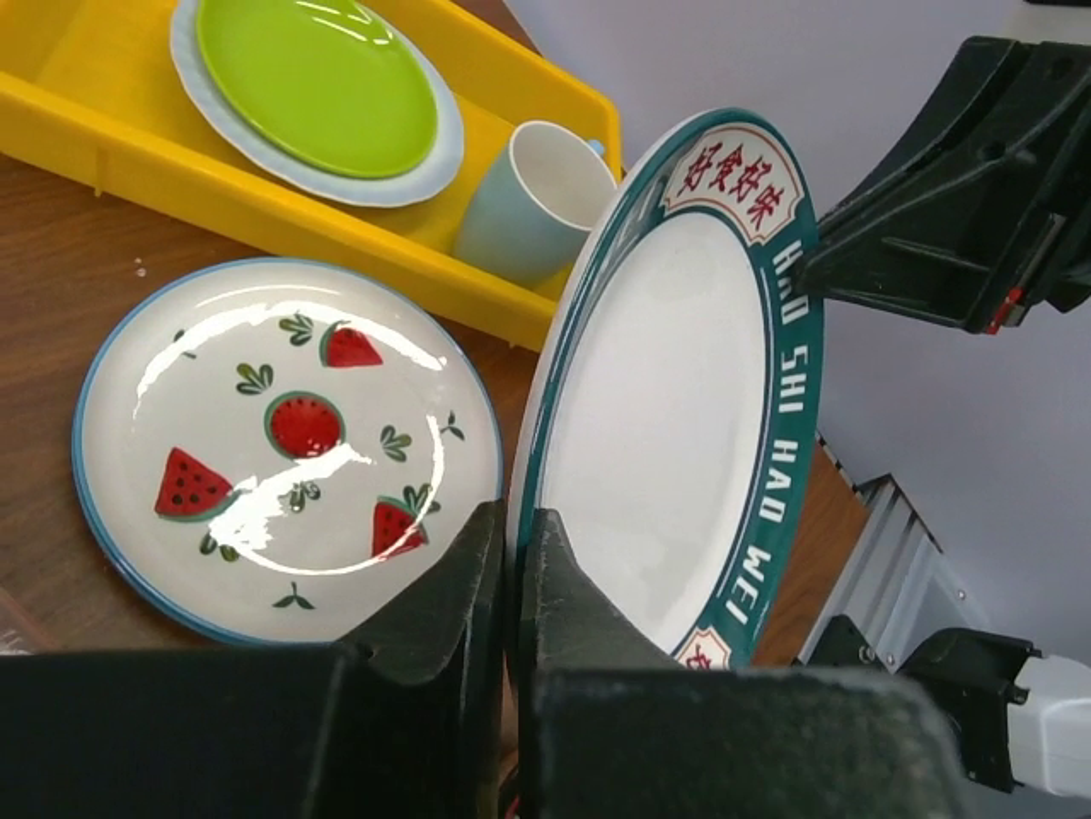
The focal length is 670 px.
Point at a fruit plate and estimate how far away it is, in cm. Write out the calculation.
Position in the image: (285, 435)
Opposite edges: (135, 585), (413, 306)
Apparent size = sqrt((413 - 135)^2 + (585 - 306)^2) = 394 px
Physical size: about 20.2 cm
Depth = focal length * physical size / apparent size = 670 * 20.2 / 394 = 34.4 cm
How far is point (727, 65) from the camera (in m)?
0.608
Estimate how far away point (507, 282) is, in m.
0.405
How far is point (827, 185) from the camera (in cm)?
60.3
